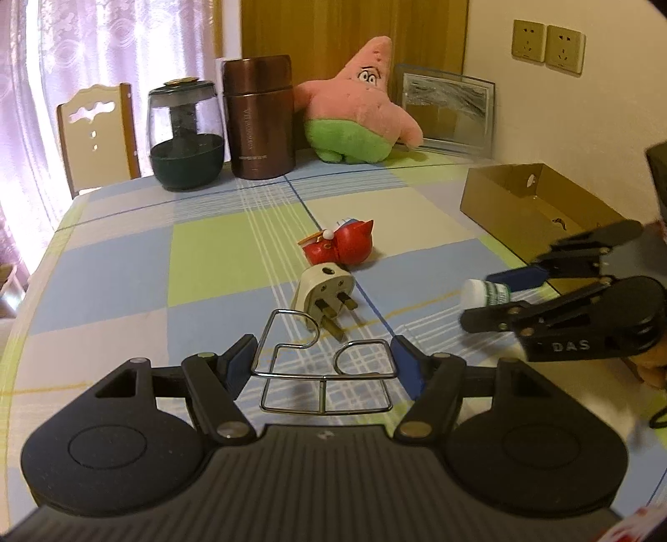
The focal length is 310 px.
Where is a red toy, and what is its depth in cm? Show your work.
Location: (348, 245)
Endpoints: (299, 241), (372, 241)
Span in pixels = 372 − 299 = 73 px
Physical span ≈ 6.8 cm
Depth = focal length × physical span / span in pixels = 310 × 6.8 / 73 = 28.9 cm
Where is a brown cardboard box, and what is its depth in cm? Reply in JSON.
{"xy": [517, 213], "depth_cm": 30.4}
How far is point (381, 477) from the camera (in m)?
0.046
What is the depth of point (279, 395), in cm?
19.5
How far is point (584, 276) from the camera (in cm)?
16.6
